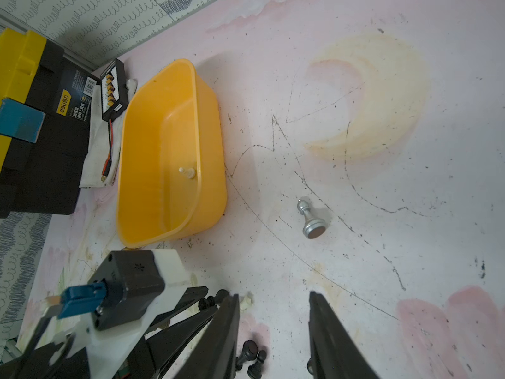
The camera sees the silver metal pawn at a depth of 8 inches.
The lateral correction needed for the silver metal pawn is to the right.
